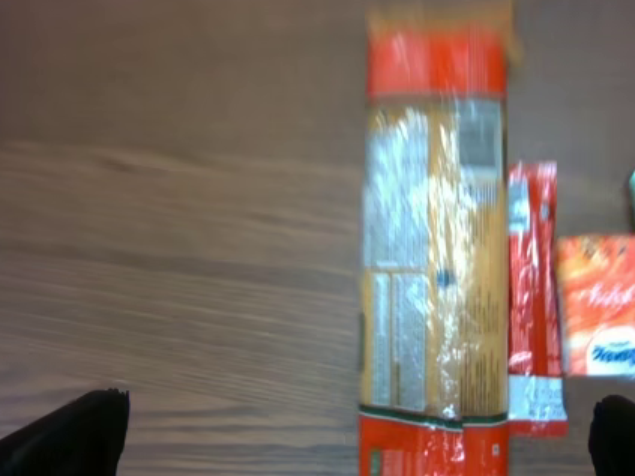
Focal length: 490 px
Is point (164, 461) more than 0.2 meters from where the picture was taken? yep
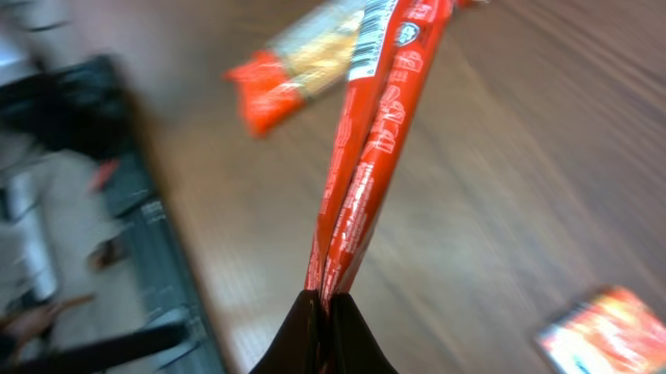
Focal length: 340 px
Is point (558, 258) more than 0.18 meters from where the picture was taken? yep
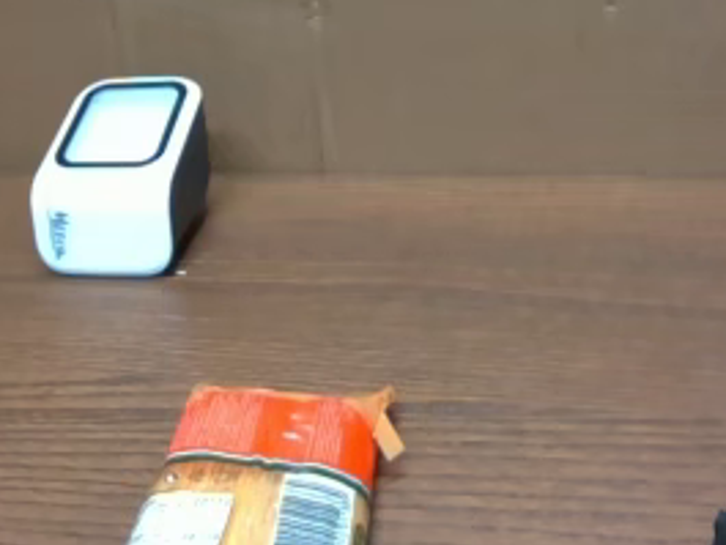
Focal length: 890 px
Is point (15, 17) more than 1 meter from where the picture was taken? nope
